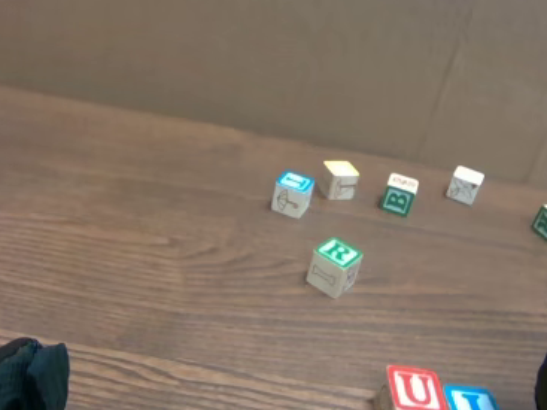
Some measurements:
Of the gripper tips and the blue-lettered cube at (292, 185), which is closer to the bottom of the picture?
the gripper tips
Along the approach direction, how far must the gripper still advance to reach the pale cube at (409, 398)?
0.120 m
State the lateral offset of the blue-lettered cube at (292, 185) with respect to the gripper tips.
0.009 m to the right
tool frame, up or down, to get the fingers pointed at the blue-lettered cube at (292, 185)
down
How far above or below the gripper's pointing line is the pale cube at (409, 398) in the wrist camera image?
0.145 m down
